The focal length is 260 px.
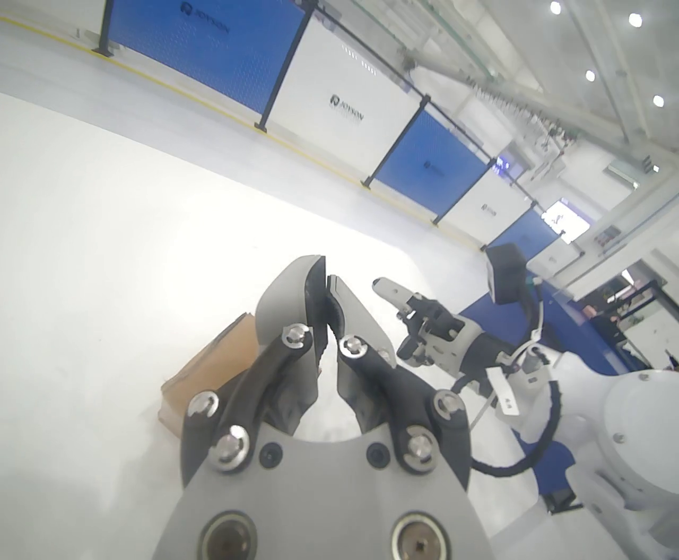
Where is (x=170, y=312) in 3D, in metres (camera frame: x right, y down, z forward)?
(-0.168, 0.034, 0.263)

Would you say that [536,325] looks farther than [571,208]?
No

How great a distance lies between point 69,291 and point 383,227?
8.757ft

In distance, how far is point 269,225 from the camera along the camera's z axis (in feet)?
1.53

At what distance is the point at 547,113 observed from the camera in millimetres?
4242

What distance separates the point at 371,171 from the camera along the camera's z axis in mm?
3141

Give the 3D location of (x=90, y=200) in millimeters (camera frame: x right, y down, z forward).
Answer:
(-294, -98, 296)

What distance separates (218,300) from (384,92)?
307.4 centimetres

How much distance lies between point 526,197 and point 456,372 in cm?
460.6

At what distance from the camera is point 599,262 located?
4.09 metres

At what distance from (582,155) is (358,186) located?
16.850 ft

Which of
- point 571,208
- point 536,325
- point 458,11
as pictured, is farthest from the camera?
point 571,208

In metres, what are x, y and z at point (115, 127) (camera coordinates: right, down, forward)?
(-1.348, -0.965, 1.503)

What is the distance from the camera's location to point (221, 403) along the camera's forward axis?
73mm

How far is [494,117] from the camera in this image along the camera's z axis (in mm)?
4231

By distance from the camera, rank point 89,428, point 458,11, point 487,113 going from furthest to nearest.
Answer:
point 487,113, point 458,11, point 89,428

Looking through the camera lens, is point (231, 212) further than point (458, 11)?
No

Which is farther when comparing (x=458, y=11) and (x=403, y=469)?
(x=458, y=11)

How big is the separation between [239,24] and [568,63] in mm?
5136

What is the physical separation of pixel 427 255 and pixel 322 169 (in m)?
1.53

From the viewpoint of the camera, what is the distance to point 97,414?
7.03 inches

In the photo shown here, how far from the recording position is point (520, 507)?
1.103 ft

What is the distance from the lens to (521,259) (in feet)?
0.79
